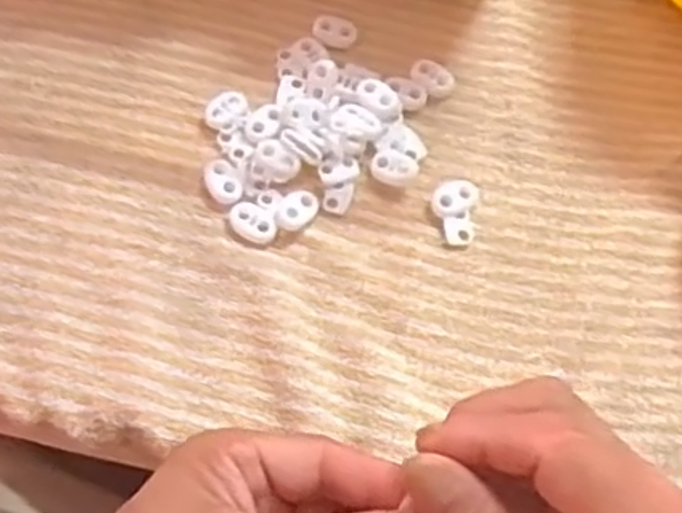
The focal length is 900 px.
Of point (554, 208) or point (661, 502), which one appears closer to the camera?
point (661, 502)

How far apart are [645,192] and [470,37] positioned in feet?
0.366

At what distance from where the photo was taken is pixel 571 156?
438mm

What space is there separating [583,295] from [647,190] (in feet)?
0.210

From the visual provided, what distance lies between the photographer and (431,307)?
398 millimetres

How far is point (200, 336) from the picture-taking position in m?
0.381

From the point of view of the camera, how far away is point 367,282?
0.399 metres

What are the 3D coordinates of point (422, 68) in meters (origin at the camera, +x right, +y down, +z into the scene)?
(0.039, -0.092, 0.440)

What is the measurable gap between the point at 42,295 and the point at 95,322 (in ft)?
0.085

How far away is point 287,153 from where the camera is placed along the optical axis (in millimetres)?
410

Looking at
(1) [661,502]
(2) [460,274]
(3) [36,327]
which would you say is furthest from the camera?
(2) [460,274]

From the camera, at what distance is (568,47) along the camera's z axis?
1.504 ft

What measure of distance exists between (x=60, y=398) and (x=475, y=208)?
0.660ft

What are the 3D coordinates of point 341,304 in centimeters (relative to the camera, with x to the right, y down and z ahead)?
(0.0, 2.1, 39.2)

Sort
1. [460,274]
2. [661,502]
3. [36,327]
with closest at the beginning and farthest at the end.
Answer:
[661,502]
[36,327]
[460,274]

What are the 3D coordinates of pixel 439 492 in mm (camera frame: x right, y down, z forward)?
(30, 72, 282)

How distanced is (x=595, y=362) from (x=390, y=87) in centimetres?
15.4

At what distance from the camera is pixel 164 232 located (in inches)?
15.72

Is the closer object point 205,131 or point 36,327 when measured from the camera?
point 36,327

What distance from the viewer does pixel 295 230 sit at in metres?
0.399

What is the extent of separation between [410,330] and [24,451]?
171mm

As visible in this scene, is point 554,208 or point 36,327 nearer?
point 36,327

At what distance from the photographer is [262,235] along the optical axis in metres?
0.397
